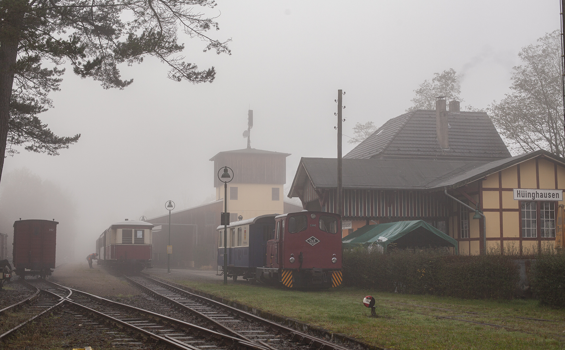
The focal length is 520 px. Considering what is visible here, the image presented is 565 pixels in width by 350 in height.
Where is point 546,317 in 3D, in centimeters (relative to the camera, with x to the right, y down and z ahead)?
(521, 282, 1030)

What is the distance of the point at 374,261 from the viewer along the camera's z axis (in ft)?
57.0

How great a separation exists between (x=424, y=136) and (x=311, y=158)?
1199 cm

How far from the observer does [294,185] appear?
96.4ft

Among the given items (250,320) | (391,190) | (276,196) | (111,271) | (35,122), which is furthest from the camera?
(276,196)

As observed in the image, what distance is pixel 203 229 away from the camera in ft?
152

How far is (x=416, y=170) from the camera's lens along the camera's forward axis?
1035 inches

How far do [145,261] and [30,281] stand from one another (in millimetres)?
7148

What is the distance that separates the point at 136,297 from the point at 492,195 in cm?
1480

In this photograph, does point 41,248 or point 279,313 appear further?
point 41,248

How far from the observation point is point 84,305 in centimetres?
1353

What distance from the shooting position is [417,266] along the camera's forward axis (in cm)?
1546

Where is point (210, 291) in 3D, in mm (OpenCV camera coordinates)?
(-2304, 3721, 16672)

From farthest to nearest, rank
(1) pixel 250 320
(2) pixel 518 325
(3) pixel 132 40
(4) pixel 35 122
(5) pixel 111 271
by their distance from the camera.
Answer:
(5) pixel 111 271
(4) pixel 35 122
(3) pixel 132 40
(1) pixel 250 320
(2) pixel 518 325

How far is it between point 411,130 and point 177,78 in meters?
23.3

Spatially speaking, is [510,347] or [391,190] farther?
[391,190]

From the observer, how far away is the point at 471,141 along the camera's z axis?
3531cm

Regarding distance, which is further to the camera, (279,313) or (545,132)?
(545,132)

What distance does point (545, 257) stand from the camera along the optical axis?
12.1m

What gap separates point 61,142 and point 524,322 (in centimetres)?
1575

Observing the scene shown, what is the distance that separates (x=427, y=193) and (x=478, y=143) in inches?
499

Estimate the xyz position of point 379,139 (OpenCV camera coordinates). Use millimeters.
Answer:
(6812, -2480, 36719)

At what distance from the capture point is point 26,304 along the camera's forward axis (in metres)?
13.9
